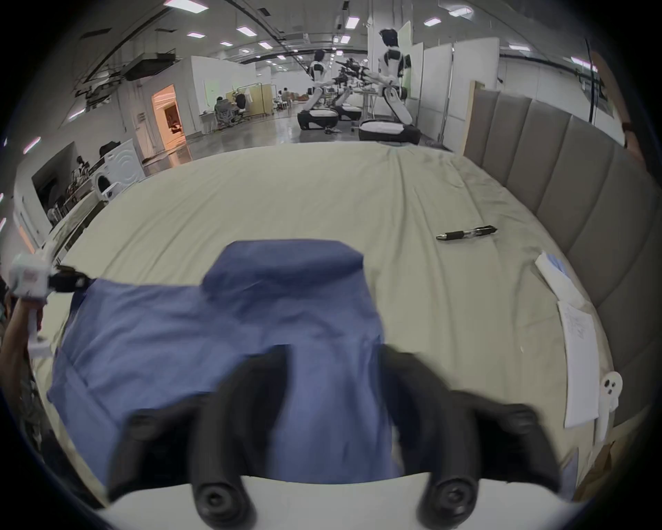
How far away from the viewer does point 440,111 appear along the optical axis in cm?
209.9

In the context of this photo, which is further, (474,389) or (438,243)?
(438,243)

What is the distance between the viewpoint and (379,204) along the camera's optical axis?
13.73 inches

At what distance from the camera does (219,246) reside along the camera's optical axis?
281 millimetres

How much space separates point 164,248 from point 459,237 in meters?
0.528

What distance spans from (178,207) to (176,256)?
0.705ft

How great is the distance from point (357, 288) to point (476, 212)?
339 mm

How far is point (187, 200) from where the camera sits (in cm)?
41.1

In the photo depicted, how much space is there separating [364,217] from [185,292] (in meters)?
0.295

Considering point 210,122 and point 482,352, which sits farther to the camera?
point 210,122

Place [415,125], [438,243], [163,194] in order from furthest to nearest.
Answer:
[415,125] > [163,194] > [438,243]

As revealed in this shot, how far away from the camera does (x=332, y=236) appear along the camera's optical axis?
0.946ft

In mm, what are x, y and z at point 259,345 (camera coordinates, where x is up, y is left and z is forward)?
(-71, 63, 158)

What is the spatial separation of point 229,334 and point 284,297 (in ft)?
0.236

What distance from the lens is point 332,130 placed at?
106.11 inches

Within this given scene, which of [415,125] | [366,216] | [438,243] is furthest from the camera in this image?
[415,125]

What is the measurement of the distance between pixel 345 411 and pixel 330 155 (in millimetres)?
644

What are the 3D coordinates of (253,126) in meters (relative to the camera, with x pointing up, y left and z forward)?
(3.917, 2.179, 4.355)

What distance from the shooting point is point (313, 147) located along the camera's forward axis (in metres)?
0.640

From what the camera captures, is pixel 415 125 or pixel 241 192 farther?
pixel 415 125

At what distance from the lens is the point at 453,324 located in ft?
0.613

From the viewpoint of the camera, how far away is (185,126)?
440.2 centimetres

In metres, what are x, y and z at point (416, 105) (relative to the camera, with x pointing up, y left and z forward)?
(3.071, -1.645, 2.724)
